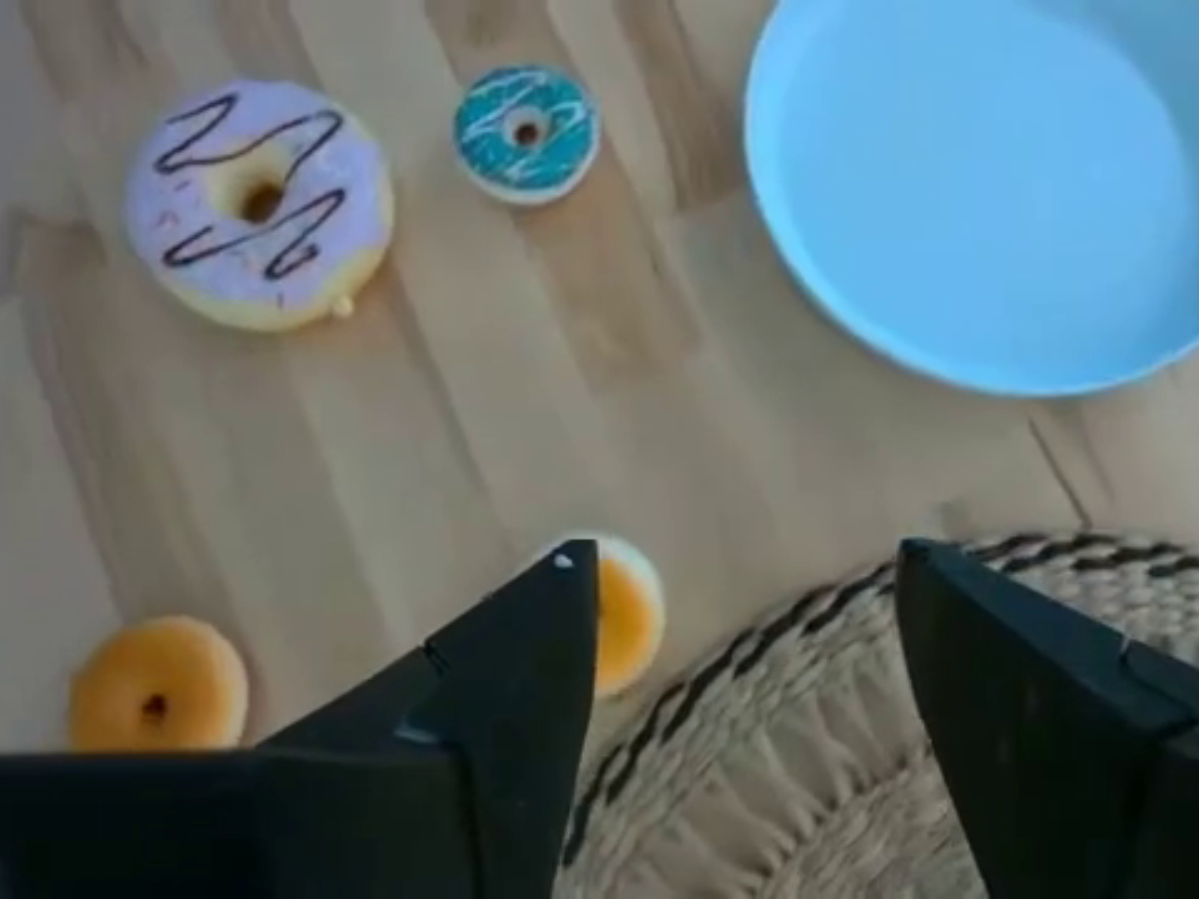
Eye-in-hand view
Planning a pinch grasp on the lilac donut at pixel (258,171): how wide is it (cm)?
8.1
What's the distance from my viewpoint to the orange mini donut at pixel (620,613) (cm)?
24.1
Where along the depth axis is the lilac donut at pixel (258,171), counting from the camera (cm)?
25.6
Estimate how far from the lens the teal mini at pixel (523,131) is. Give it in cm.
26.4
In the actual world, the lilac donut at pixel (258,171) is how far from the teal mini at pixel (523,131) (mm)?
85
